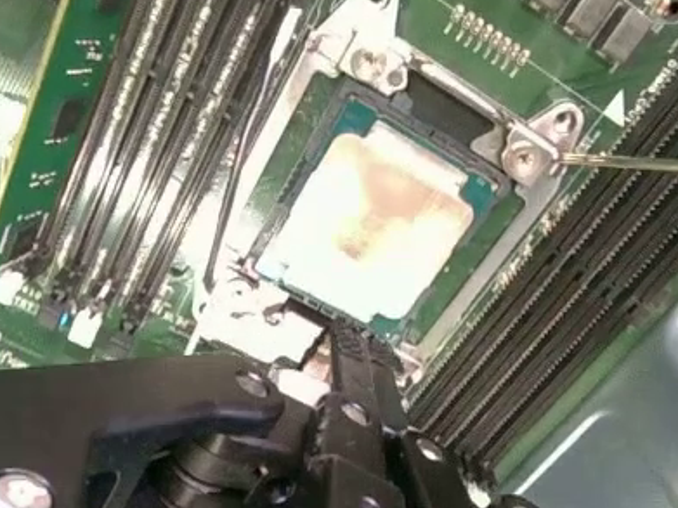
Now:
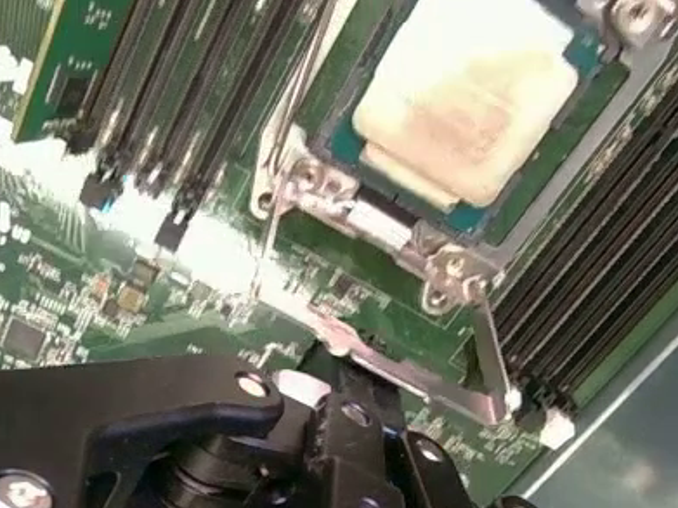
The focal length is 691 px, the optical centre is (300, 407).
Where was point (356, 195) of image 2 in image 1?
[284, 306]
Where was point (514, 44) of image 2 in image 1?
[415, 185]
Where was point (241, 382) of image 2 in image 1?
on the gripper
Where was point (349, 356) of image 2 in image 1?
hidden
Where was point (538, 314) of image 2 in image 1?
[457, 402]
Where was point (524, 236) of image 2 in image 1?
[441, 336]
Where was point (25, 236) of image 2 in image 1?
out of view
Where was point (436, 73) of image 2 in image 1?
[346, 210]
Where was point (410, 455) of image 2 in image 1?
on the gripper
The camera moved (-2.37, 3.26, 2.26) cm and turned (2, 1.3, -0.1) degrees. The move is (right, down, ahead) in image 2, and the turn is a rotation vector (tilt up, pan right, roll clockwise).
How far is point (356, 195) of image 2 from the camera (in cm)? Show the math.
Same point in image 1: (284, 306)
Lens distortion: small
Without the rotation = (284, 306) rotated by (-2, -1.3, 0.1) degrees = (269, 330)
Parallax in y = 330 − 195 = 135 px
Pixels from centre = 330 − 407 = -77 px
Depth = (focal length × move down − pixels from centre × move ahead) ÷ parallax = (691 × 3.26 − (-77) × 2.26) ÷ 135 = (2252.66 − (-174.02)) ÷ 135 = 2426.68 ÷ 135 = 18.0 cm
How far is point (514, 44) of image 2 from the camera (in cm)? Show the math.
Same point in image 1: (415, 185)
Lens distortion: small
Without the rotation = (415, 185) rotated by (-2, -1.3, 0.1) degrees = (398, 212)
Parallax in y = 212 − 44 = 168 px
Pixels from centre = 212 − 407 = -195 px
Depth = (focal length × move down − pixels from centre × move ahead) ÷ parallax = (691 × 3.26 − (-195) × 2.26) ÷ 168 = (2252.66 − (-440.7)) ÷ 168 = 2693.36 ÷ 168 = 16.0 cm
